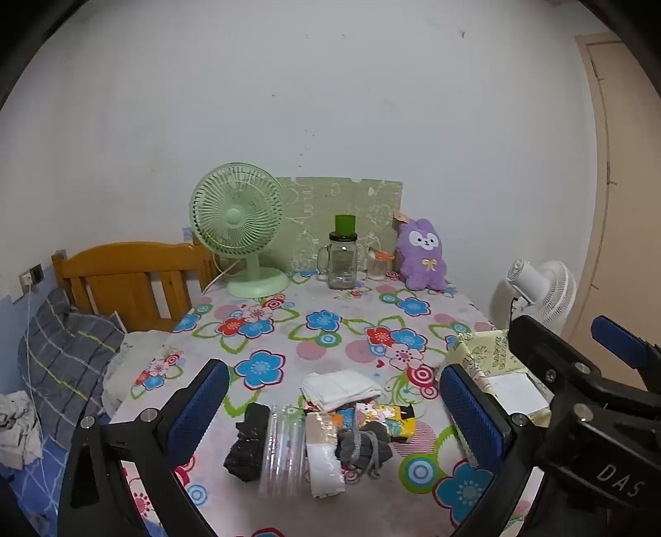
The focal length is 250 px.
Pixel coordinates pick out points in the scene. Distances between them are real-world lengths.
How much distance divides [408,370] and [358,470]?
19.4cm

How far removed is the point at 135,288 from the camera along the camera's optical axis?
0.727m

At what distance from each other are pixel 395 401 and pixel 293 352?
0.627 ft

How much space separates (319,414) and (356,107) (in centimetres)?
73.6

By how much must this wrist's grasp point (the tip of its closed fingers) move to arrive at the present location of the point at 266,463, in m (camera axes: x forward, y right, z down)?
(0.070, -0.065, 0.137)

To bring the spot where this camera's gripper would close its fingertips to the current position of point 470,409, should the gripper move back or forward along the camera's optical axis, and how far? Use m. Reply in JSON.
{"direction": "back", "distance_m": 0.049}

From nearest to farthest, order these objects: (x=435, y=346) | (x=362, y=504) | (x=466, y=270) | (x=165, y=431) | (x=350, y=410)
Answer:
(x=165, y=431) < (x=362, y=504) < (x=350, y=410) < (x=435, y=346) < (x=466, y=270)

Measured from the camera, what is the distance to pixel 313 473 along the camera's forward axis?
20.3 cm

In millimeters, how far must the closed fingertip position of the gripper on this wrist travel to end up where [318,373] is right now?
267

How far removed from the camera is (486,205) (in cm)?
72.0

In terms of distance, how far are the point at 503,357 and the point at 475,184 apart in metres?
0.620

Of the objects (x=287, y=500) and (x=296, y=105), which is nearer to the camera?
(x=287, y=500)

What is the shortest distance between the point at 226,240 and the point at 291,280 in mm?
250

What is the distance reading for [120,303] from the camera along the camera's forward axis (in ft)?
2.436

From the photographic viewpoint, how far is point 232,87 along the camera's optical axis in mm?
528

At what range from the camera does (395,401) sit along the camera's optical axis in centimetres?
32.4

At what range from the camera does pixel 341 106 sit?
0.584 m

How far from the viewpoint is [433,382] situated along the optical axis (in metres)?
0.356

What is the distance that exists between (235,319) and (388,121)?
0.670 m

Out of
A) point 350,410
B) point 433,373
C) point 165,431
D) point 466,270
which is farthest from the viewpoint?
point 466,270

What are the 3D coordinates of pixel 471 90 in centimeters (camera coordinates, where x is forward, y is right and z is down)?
(54.8, 45.4, -65.1)

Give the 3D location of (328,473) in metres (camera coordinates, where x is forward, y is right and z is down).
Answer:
(0.201, -0.005, 0.179)

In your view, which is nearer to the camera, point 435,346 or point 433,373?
point 433,373

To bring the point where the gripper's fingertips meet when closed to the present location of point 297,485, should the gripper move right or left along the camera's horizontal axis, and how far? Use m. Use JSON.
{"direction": "left", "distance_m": 0.035}

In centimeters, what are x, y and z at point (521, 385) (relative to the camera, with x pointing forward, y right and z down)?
(31.3, 31.0, 16.0)

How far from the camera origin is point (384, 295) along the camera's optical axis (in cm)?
63.7

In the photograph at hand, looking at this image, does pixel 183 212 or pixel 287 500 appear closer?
pixel 287 500
